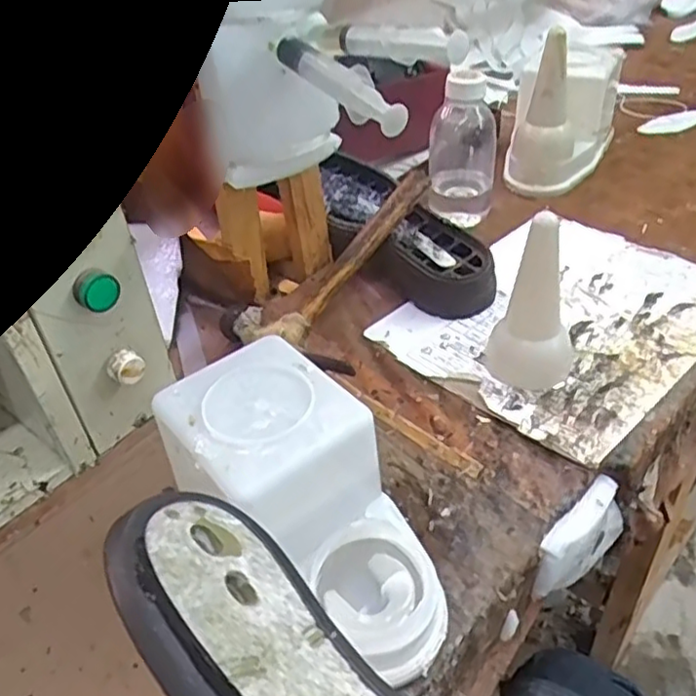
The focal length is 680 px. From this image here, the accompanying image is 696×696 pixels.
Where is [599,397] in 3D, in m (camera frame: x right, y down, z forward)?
(0.200, 0.039, 0.539)

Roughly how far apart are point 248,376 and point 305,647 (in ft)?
0.865

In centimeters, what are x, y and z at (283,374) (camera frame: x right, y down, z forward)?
(-4.0, 1.7, 42.4)

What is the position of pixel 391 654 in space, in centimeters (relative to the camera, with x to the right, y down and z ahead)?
(2.4, 17.2, 38.1)

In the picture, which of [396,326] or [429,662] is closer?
[429,662]

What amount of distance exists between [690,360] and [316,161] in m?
0.358

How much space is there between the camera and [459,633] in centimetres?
41.3

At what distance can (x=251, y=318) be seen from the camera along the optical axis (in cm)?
62.5

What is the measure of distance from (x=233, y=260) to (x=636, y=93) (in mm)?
706

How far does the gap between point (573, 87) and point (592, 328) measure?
1.026 ft

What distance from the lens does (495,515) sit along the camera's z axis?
47.3 cm

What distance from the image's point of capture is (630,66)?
114.4 centimetres

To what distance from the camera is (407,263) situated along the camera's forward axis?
640 millimetres

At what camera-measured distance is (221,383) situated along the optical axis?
1.374 feet

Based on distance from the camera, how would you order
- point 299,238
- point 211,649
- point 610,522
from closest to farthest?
1. point 211,649
2. point 610,522
3. point 299,238

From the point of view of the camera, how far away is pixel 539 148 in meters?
0.791

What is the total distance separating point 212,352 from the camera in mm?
632

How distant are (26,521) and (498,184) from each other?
0.631m

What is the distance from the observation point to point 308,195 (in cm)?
63.6

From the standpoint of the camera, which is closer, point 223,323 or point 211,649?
point 211,649

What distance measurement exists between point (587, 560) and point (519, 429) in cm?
10.6

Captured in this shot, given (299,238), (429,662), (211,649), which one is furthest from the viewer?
(299,238)

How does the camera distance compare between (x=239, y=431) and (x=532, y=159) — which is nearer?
(x=239, y=431)
